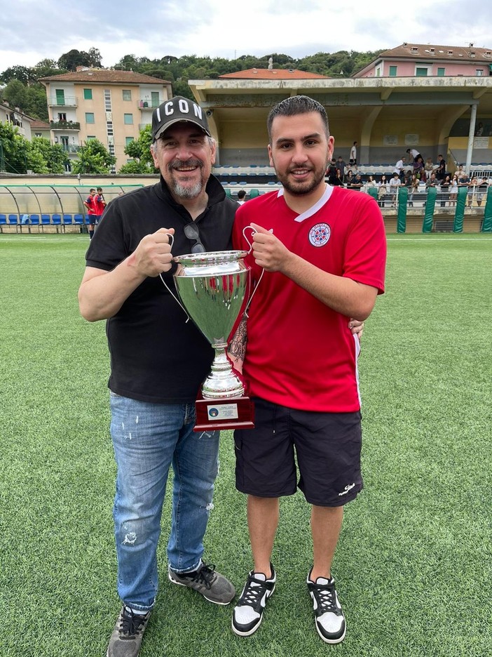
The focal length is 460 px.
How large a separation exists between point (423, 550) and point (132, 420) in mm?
1581

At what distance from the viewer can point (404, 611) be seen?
1.91 meters

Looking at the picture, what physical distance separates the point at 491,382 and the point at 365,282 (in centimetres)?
330

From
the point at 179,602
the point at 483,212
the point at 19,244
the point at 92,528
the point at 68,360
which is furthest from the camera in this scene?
the point at 483,212

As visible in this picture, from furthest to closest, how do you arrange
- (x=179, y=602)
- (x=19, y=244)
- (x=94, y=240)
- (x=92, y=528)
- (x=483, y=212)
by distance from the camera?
(x=483, y=212) → (x=19, y=244) → (x=92, y=528) → (x=179, y=602) → (x=94, y=240)

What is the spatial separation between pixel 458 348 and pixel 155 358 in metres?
4.46

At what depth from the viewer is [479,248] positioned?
14609 millimetres

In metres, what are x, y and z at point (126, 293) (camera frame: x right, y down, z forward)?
(-0.38, -0.11, 1.49)

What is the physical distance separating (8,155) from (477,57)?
5839cm

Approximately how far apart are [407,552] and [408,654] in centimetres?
55

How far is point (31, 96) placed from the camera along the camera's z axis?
78.9m

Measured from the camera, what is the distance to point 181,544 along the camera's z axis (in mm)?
2043

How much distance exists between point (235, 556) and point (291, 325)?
1.26 m

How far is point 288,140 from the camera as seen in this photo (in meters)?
1.66

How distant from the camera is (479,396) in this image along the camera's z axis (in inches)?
156

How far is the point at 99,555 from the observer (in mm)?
2232

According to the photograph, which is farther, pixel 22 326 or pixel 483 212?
pixel 483 212

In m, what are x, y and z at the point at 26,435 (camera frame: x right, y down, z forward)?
(-1.60, 0.78, 3.38)

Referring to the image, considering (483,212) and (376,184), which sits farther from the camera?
(376,184)

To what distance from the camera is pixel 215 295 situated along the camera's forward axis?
1.58 meters

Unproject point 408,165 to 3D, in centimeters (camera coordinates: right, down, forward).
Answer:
(975, -979, 2777)

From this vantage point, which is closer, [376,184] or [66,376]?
[66,376]

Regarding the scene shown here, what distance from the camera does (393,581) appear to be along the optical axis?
6.81 ft
